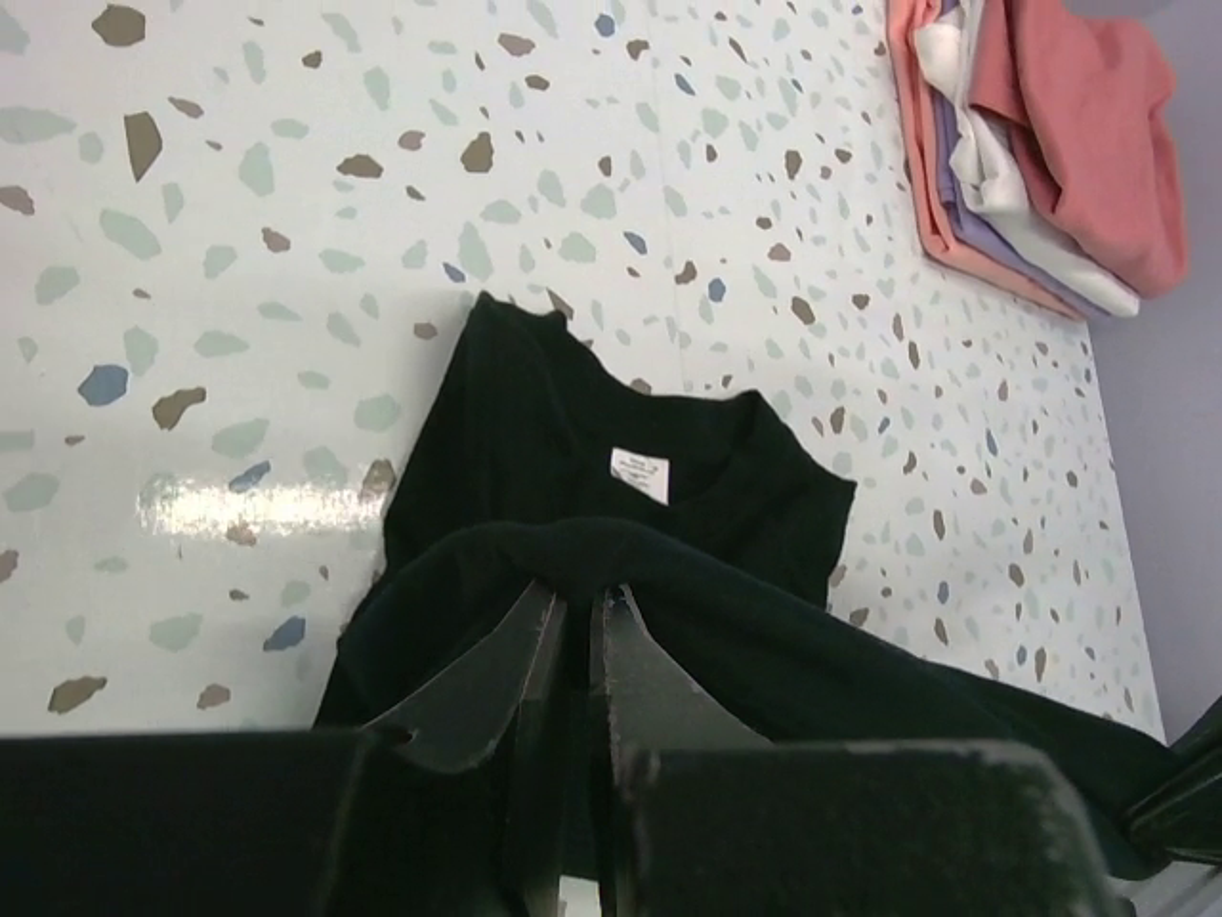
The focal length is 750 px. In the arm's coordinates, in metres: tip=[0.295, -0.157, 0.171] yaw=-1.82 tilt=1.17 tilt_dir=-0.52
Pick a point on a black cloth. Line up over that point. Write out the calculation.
Black cloth: at (506, 501)
Spot straight below the gripper: (367, 616)
Gap right in the image ≈ 0.049 m
Gap up in the image ≈ 0.048 m
Image right, in the arm's axes = (cos(yaw), sin(yaw)) = (cos(-1.82), sin(-1.82)) = (-0.247, -0.969)
Image up, in the arm's axes = (-sin(yaw), cos(yaw)) = (0.969, -0.247)
Move = gap right × image right + gap up × image up = 0.049 × (-0.247, -0.969) + 0.048 × (0.969, -0.247) = (0.034, -0.059) m
Goal = tip + move = (0.295, -0.157) + (0.034, -0.059) = (0.329, -0.216) m
Length of the move = √(0.034² + (-0.059)²) = 0.068 m
Lined up before the move (within 0.02 m)? 0.068 ≥ 0.02, so no
